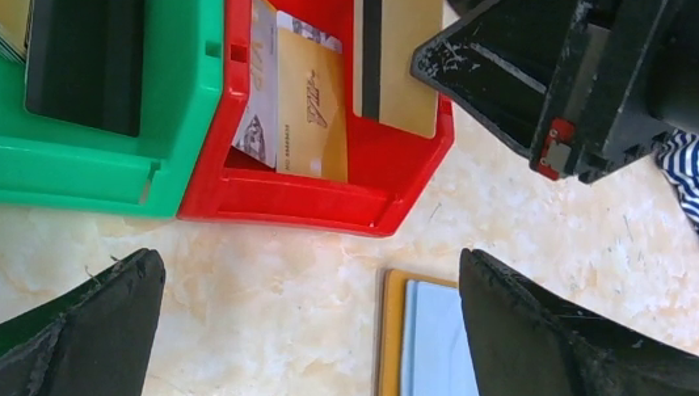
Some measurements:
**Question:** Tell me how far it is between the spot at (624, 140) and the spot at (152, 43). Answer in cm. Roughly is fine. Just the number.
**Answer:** 20

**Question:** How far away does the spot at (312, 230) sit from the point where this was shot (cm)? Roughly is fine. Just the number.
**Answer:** 31

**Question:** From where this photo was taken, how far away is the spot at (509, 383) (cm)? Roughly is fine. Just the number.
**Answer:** 11

